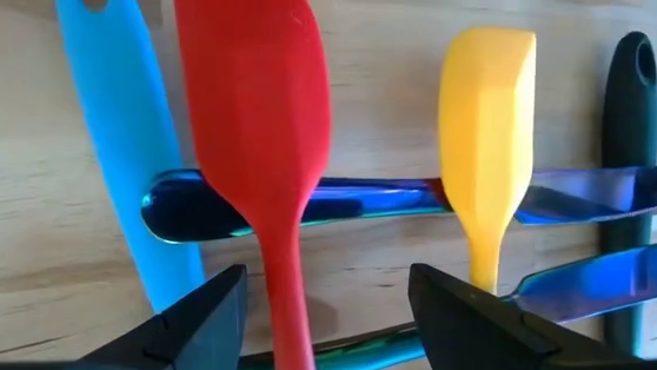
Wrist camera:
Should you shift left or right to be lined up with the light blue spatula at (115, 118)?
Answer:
I'd say left.
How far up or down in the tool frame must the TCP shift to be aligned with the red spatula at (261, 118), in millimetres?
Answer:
For the arm to point straight at the red spatula at (261, 118), its up/down shift in gripper coordinates is 43 mm up.
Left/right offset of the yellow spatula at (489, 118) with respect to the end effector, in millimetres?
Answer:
It comes to 51 mm right.
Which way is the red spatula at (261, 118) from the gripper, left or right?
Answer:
Easy: left.
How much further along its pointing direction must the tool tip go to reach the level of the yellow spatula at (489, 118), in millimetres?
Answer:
Around 29 mm to go.
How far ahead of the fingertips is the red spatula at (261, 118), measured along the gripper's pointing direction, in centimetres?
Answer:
I'd say 0.9 cm.
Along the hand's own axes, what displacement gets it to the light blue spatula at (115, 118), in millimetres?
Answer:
Move the gripper 60 mm left, 43 mm up and 11 mm forward.
